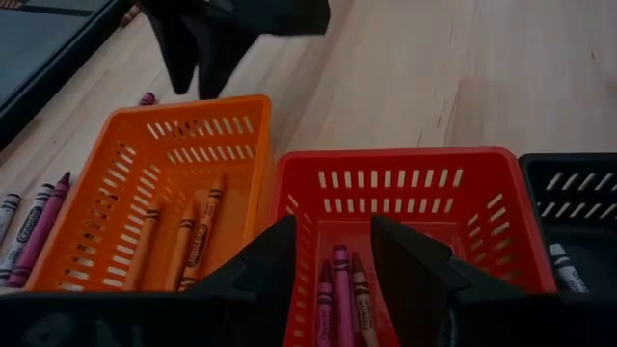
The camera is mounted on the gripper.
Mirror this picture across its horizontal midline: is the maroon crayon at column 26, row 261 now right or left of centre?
Left.
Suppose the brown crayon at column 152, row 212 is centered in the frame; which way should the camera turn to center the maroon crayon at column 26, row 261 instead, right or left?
Left.
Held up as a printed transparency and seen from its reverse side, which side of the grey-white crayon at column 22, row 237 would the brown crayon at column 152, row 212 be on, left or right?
Left.
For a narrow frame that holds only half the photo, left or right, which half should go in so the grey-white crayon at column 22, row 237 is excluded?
Right.
